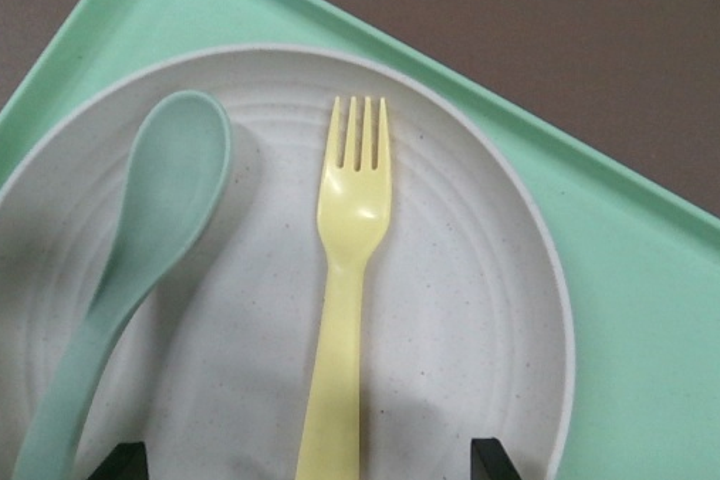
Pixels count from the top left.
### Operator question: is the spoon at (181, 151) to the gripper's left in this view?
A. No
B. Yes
B.

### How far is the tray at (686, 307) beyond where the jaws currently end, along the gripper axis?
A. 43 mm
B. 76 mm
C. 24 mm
C.

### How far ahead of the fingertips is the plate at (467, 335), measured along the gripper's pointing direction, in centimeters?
2.1 cm

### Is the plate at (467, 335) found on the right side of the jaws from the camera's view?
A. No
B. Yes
B.

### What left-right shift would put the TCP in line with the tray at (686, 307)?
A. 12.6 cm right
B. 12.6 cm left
A.

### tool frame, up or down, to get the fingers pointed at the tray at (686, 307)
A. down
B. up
B.

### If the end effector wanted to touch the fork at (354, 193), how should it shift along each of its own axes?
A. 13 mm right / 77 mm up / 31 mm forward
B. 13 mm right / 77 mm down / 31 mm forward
A.

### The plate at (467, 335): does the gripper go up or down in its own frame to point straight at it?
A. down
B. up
B.

